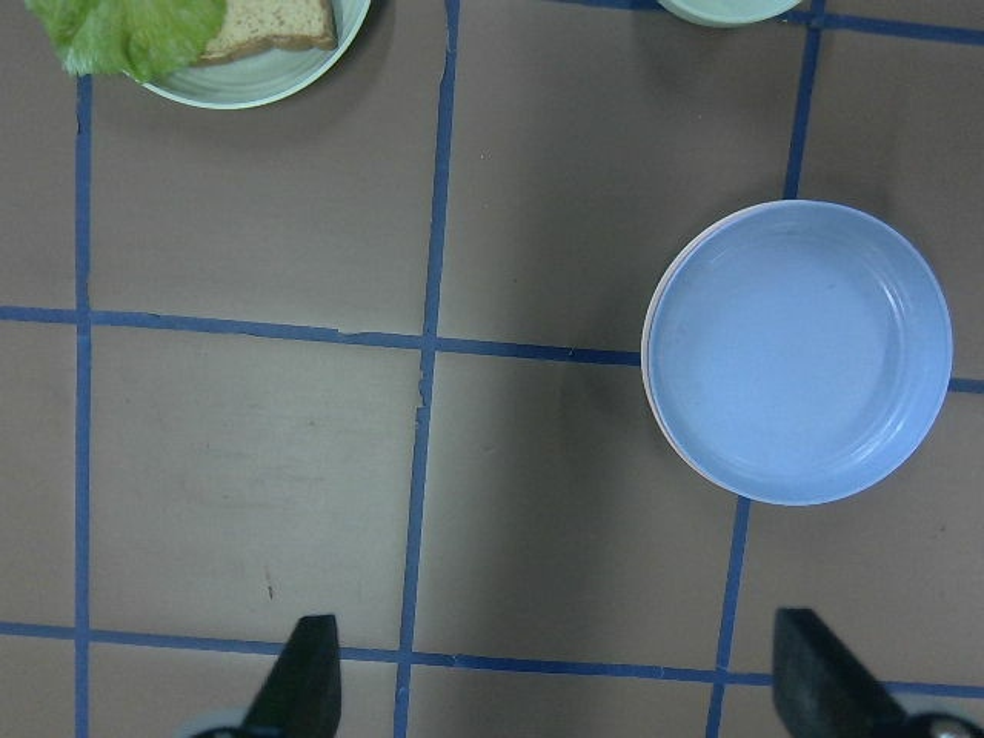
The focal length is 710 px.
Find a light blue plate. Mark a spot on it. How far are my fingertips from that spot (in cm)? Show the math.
Where the fingertips would meet: at (551, 627), depth ≈ 16.0 cm
Light blue plate: at (797, 337), depth ≈ 50.8 cm
Forward = object depth - fingertip depth = 50.8 - 16.0 = 34.8 cm
Right of the fingertips ≈ 20.2 cm
Down from the fingertips ≈ -8.2 cm
Distance = √(forward² + right² + down²) = √(34.8² + 20.2² + (-8.2)²) = 41.1 cm
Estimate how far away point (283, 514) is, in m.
0.52
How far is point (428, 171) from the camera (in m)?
0.49
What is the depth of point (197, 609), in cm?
53.2
